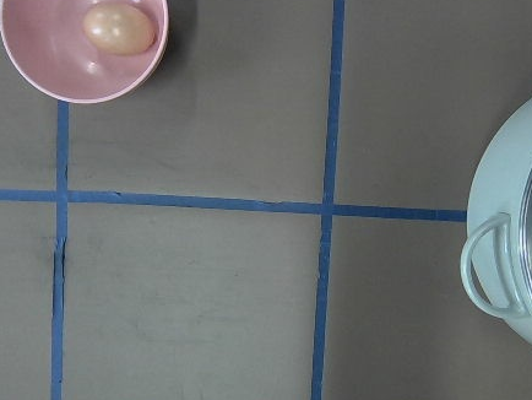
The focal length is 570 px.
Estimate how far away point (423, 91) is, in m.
0.50
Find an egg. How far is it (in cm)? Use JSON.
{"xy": [120, 28], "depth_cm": 46.3}
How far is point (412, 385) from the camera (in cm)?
51.8
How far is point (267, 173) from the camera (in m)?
0.51
